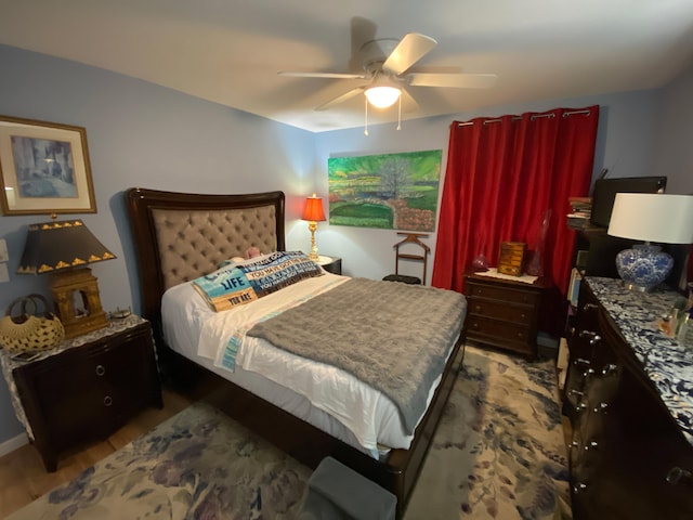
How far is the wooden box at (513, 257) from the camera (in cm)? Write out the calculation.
Edges: (514, 241), (509, 275)
True span ≈ 32.2 cm
Span in the image = √((514 - 509)² + (275 - 241)²) = 34 px
Focal length ≈ 290 px
Distance from the camera = focal length · true span / span in the image = 290 · 32.2 / 34 = 274.6 cm
